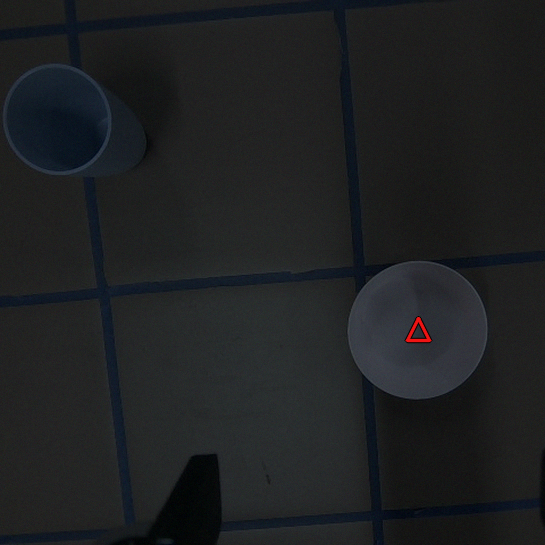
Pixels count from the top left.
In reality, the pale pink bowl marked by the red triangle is 121 millimetres wide.
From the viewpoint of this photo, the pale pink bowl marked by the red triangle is 485 millimetres away.
